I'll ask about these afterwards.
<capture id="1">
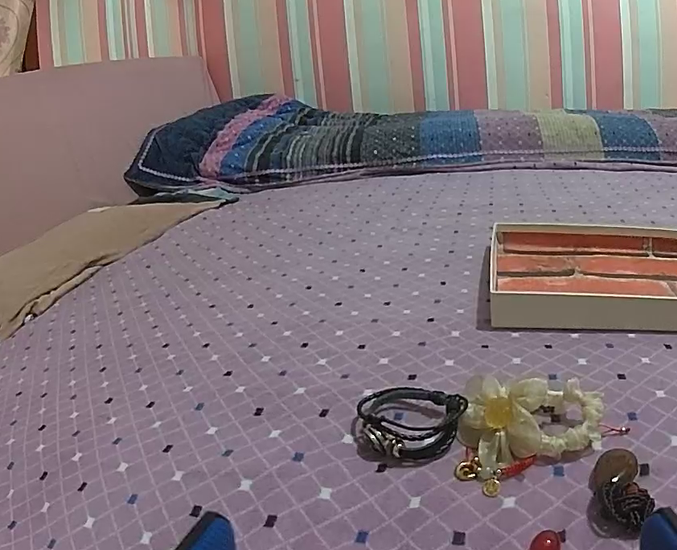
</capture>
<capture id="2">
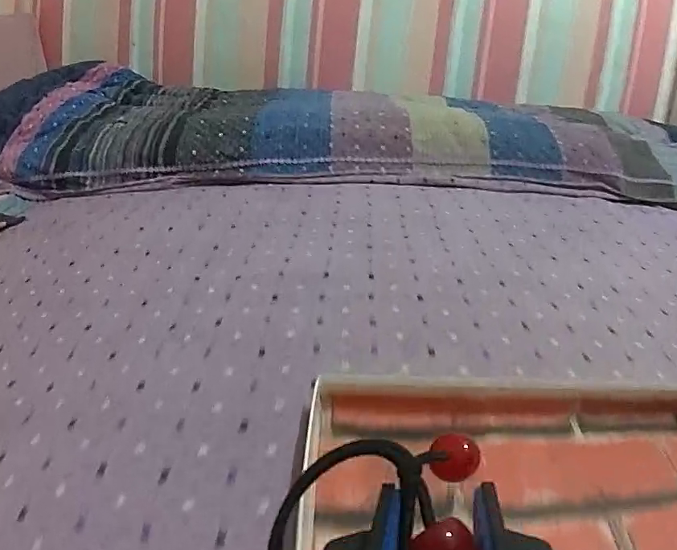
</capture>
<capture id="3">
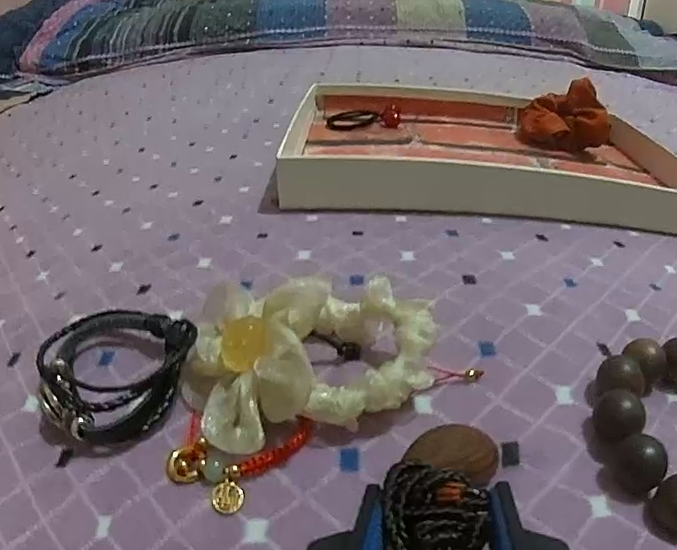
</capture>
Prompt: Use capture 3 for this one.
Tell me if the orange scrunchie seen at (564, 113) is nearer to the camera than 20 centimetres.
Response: No.

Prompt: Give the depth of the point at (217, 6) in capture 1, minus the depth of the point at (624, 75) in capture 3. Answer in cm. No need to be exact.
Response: 91 centimetres.

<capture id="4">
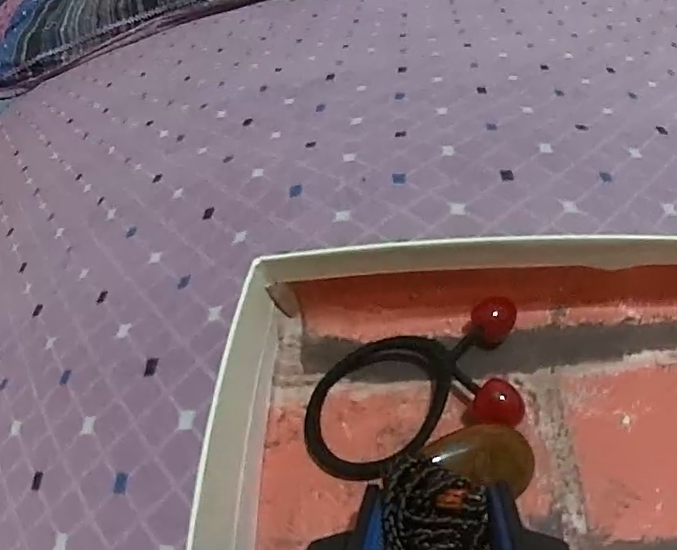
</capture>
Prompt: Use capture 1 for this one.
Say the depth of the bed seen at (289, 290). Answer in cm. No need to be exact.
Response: 60 centimetres.

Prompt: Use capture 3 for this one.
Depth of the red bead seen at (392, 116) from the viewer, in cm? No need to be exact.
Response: 46 centimetres.

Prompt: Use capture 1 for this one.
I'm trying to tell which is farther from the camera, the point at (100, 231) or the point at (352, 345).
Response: The point at (100, 231).

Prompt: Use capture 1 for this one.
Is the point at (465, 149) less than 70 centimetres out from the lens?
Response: No.

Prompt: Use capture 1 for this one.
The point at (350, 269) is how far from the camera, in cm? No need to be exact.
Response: 64 centimetres.

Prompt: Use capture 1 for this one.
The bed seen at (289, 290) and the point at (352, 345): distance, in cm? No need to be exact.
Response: 19 centimetres.

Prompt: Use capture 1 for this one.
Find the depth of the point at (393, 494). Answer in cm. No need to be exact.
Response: 26 centimetres.

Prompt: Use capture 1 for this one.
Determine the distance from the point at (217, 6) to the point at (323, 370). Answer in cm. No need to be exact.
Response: 210 centimetres.

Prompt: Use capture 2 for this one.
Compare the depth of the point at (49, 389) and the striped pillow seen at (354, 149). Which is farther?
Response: The striped pillow seen at (354, 149).

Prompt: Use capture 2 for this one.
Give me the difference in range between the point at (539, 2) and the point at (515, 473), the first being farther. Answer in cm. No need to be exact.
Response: 105 centimetres.

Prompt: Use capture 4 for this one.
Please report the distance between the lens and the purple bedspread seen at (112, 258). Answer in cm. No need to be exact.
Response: 26 centimetres.

